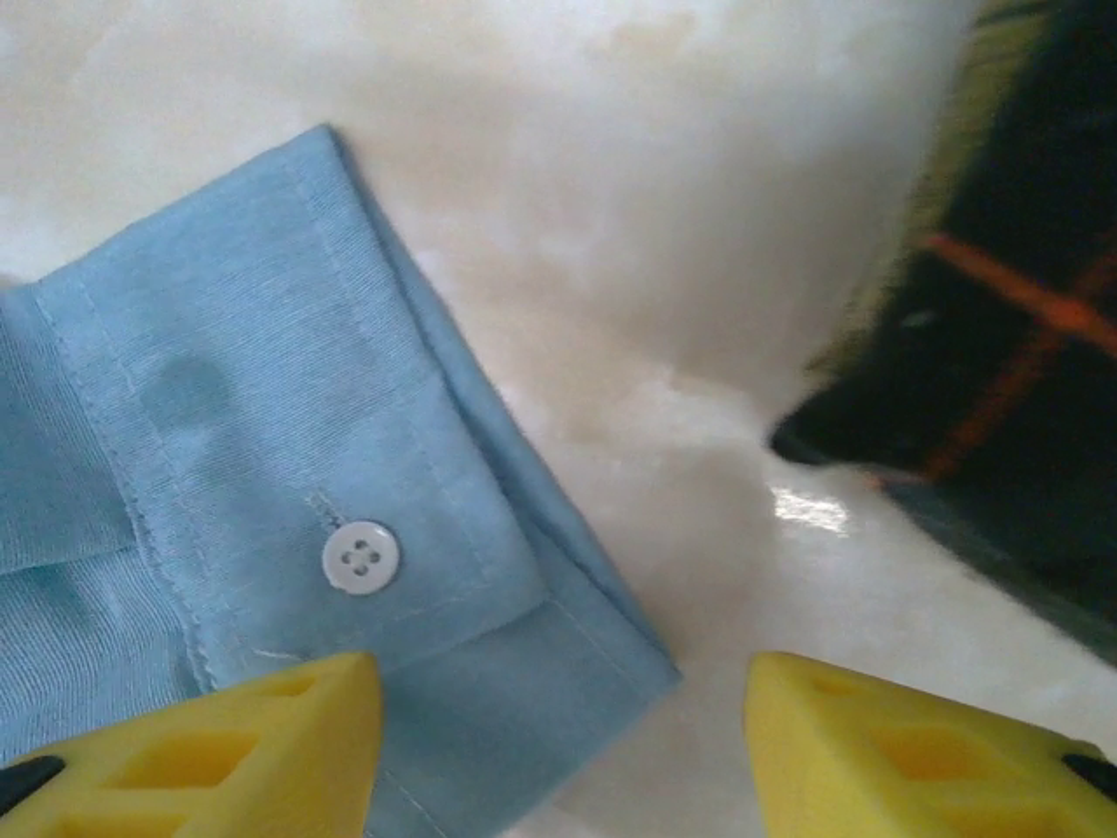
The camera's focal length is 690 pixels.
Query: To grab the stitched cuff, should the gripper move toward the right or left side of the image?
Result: Left.
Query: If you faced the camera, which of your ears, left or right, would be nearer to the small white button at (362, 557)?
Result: Right.
